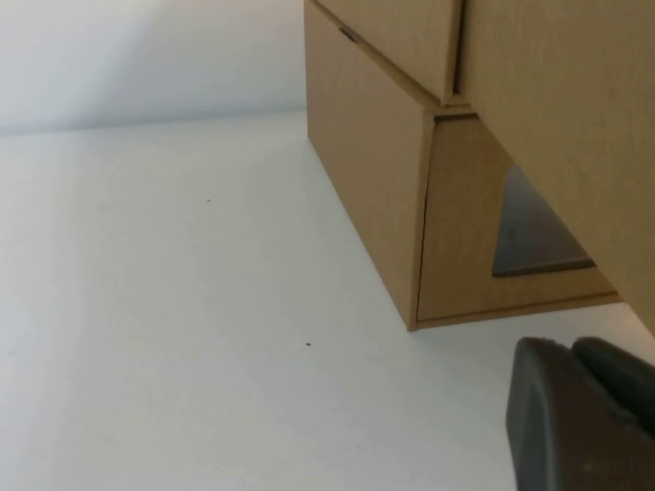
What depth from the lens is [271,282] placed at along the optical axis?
0.414 metres

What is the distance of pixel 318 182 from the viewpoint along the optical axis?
1.775 feet

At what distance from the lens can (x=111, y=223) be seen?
492mm

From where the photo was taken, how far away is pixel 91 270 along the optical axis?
1.424 ft

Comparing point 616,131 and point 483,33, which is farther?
point 483,33

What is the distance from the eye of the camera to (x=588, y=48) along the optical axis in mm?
181

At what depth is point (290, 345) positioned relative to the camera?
0.359m

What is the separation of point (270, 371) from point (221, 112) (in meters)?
0.416

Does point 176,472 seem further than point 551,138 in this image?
Yes

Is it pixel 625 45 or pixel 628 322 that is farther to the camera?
pixel 628 322

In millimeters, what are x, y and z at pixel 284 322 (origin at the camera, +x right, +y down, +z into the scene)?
(-28, 43, 377)

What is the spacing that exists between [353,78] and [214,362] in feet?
0.662

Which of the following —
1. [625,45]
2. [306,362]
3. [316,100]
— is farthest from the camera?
[316,100]

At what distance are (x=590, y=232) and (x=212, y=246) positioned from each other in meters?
0.311

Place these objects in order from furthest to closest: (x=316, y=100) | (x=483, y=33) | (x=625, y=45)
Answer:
1. (x=316, y=100)
2. (x=483, y=33)
3. (x=625, y=45)

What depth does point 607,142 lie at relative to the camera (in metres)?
0.178

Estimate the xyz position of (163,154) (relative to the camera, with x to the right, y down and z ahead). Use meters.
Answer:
(-0.161, -0.094, 0.604)

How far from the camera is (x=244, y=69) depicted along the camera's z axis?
0.663 meters

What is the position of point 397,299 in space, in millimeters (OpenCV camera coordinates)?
(41, 29, 380)

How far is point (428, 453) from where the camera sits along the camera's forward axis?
0.292m

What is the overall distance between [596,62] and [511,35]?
0.179 ft

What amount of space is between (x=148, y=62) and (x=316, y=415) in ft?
1.530

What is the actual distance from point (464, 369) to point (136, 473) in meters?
0.173
